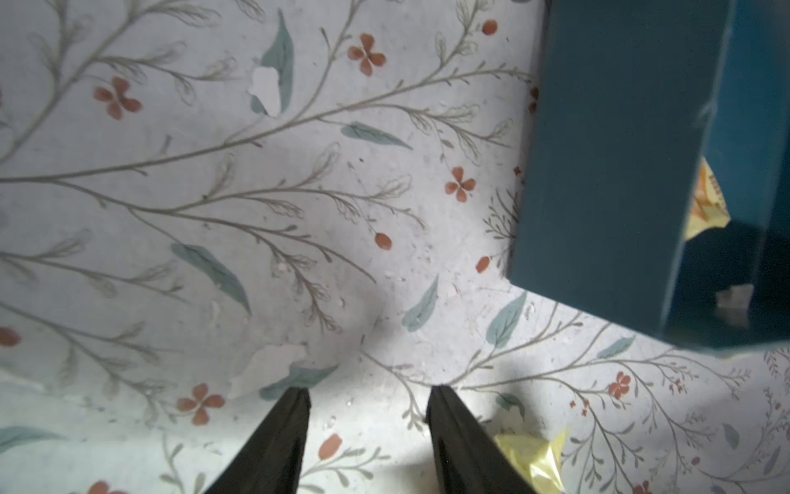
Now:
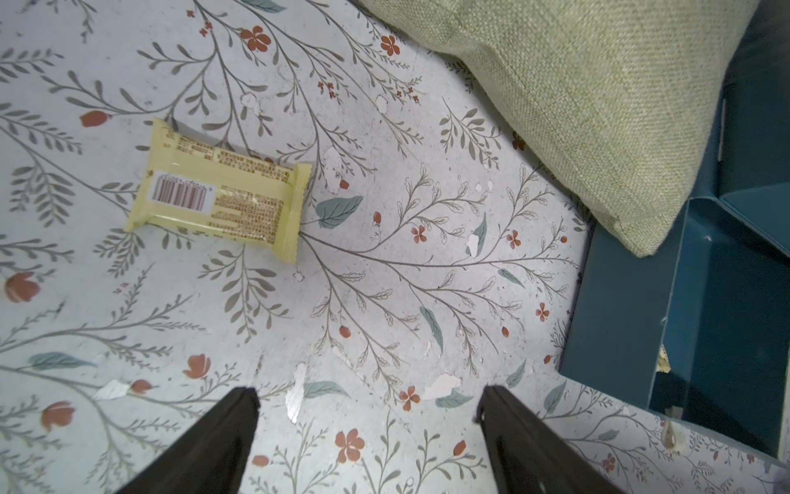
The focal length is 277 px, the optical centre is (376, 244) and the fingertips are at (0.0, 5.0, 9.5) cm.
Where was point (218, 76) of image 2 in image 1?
out of view
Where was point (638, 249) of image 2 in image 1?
out of view
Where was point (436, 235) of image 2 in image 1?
[164, 89]
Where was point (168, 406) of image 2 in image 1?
out of view
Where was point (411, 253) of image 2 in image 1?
[111, 145]
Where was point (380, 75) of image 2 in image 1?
out of view
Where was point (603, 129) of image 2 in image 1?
out of view
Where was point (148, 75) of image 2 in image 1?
out of view
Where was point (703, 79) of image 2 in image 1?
out of view
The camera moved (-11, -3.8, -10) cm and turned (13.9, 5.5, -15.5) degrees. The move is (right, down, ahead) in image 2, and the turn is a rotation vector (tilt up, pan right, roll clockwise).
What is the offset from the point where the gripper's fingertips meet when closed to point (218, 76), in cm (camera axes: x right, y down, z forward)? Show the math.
Same point in image 1: out of view, so can't triangulate
Depth by eye ≈ 15.6 cm
Right of the camera ≈ -8.9 cm
Down from the camera ≈ -8.9 cm
Offset = (right, down, depth) - fingertips = (-8.9, -8.9, 15.6) - (0.0, 5.0, 9.5) = (-8.9, -13.9, 6.1) cm
Between the fingers? no
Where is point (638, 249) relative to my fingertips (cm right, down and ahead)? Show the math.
Same point in image 1: out of view, so can't triangulate
Depth by eye ≈ 19.6 cm
Right of the camera ≈ 18.7 cm
Down from the camera ≈ 0.3 cm
Offset = (right, down, depth) - fingertips = (18.7, 0.3, 19.6) - (0.0, 5.0, 9.5) = (18.7, -4.7, 10.1) cm
Between the fingers? no
